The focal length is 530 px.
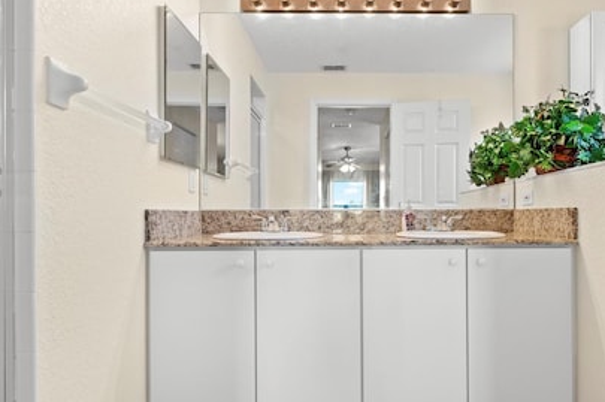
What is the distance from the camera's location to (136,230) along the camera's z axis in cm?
202

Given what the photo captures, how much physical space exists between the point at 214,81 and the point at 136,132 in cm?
78

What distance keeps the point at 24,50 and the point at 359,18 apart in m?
1.75

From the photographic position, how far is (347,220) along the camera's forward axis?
8.63 feet

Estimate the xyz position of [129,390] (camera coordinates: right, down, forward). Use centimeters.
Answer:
(-61, 68, 194)

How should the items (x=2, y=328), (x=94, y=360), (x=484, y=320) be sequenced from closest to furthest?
(x=2, y=328)
(x=94, y=360)
(x=484, y=320)

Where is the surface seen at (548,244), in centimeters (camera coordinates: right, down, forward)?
(97, 17, 198)

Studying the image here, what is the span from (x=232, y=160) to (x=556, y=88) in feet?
5.77

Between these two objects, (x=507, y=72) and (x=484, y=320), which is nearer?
(x=484, y=320)

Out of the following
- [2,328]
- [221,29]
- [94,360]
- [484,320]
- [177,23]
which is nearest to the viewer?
[2,328]

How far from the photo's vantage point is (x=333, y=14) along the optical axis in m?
2.73

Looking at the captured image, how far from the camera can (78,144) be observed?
1579mm

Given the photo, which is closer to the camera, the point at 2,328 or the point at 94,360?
the point at 2,328

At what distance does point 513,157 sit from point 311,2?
4.28ft

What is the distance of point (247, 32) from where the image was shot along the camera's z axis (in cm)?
277

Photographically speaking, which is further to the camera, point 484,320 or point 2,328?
point 484,320

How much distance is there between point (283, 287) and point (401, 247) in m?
0.49

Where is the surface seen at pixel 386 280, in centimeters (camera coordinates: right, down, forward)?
(33, 31, 206)

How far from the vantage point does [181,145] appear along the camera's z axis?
2.40m

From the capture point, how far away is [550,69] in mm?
2725

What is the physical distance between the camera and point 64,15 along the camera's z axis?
153cm

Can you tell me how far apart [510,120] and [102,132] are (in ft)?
6.42

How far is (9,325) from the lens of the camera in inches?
53.6
